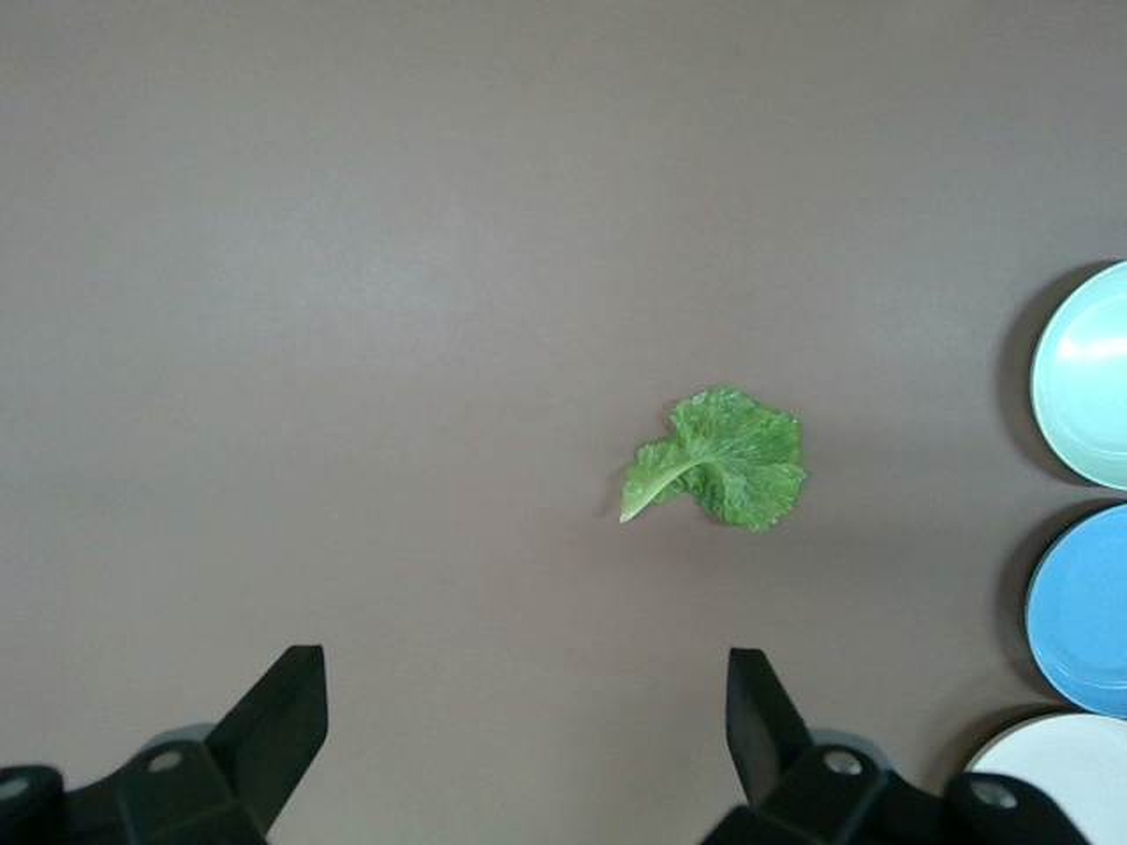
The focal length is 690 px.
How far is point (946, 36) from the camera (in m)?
0.569
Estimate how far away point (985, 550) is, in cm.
61.7
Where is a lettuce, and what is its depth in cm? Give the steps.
Pixel: (717, 458)
Edges: (636, 452), (801, 463)
Apparent size = sqrt((801 - 636)**2 + (463 - 452)**2) = 165 px
Real size ~ 14.6 cm
Depth = focal length * real size / apparent size = 690 * 14.6 / 165 = 61.1 cm
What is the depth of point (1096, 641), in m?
0.617
